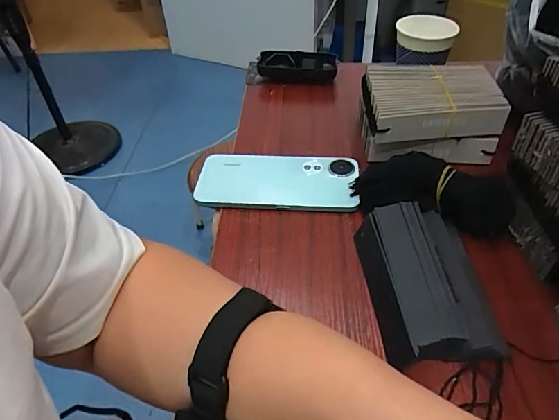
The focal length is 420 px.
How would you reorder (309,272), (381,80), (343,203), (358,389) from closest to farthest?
(358,389) → (309,272) → (343,203) → (381,80)

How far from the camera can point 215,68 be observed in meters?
2.345

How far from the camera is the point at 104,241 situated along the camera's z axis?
0.265 m

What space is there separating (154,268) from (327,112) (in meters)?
0.517

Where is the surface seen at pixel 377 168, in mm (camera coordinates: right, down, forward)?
(97, -42, 416)

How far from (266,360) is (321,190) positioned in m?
0.226

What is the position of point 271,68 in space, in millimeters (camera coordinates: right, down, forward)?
(-10, -192, 561)

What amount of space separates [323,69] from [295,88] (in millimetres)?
44

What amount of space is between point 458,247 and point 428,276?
60 mm

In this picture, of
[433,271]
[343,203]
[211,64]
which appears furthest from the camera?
[211,64]

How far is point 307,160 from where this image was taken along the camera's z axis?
446 mm

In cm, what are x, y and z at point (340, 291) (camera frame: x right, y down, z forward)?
(4.9, 6.4, 34.3)

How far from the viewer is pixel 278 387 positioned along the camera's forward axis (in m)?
0.203

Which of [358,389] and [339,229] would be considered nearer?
[358,389]

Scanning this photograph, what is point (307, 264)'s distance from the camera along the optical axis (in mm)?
360

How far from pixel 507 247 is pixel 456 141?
0.396 ft

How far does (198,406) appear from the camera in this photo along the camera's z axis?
230mm

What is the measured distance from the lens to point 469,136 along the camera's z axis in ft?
1.388

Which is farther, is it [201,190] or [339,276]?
[201,190]

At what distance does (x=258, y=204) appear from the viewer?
0.404 m

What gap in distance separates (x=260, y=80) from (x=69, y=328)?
0.435 m

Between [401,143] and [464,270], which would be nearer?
[464,270]

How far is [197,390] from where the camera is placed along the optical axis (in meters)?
0.229
